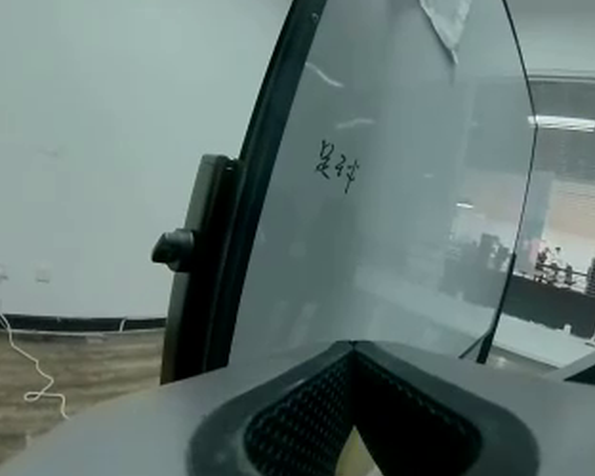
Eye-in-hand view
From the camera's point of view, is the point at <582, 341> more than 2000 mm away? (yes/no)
no
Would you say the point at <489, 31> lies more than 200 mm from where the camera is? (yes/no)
yes
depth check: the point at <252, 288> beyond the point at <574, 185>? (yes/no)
no
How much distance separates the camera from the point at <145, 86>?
about 1561 mm
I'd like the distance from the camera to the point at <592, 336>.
about 1061 mm
